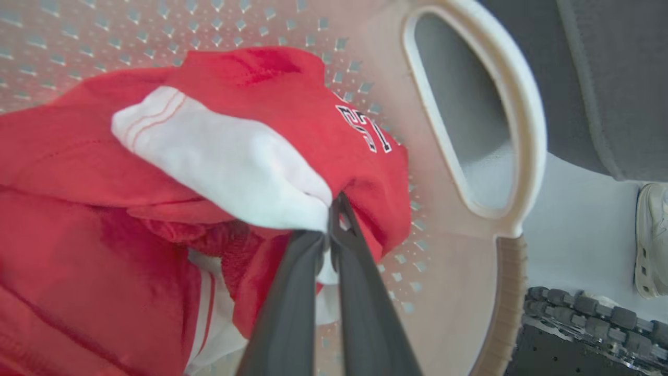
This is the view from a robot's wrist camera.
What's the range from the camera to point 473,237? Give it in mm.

123 mm

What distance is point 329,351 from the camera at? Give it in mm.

155 mm

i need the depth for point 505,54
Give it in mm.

81 mm

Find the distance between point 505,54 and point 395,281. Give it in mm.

127 mm

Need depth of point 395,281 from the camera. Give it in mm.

154 mm

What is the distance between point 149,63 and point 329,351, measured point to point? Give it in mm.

211 mm

